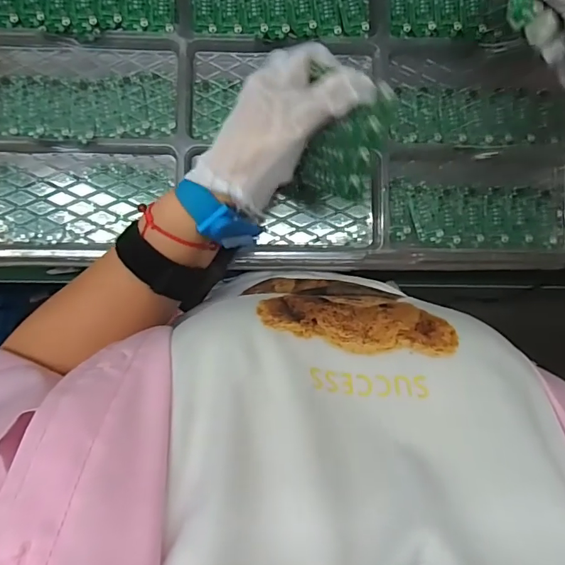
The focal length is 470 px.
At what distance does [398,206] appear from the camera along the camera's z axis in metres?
0.430

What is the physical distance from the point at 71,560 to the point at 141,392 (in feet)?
0.213

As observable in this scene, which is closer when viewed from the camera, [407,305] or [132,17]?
[407,305]

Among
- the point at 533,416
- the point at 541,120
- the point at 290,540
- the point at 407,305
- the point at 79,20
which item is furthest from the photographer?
the point at 541,120

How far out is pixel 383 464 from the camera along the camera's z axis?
187 mm

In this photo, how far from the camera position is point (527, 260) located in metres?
0.432

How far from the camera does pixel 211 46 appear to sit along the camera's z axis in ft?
1.287

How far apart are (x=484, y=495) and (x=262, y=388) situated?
0.295 feet

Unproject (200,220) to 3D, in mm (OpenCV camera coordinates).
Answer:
(-50, -39, 282)

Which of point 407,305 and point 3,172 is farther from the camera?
point 3,172

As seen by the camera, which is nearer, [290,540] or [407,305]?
[290,540]

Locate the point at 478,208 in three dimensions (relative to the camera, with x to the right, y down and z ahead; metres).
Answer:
(0.184, -0.072, 0.437)

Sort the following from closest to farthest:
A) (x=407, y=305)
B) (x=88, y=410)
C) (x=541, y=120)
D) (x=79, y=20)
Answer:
1. (x=88, y=410)
2. (x=407, y=305)
3. (x=79, y=20)
4. (x=541, y=120)

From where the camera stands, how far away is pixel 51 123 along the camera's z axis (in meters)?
0.403

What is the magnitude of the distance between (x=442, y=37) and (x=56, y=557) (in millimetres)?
457

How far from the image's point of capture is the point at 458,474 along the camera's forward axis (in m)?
0.189

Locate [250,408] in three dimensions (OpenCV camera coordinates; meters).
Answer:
(-0.013, 0.048, 0.190)

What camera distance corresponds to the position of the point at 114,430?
17.8 cm

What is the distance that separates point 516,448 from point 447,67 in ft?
1.156

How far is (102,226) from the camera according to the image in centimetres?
40.9

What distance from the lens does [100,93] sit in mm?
404

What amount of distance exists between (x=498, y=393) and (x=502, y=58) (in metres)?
0.350

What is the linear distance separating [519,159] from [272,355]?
0.354 m
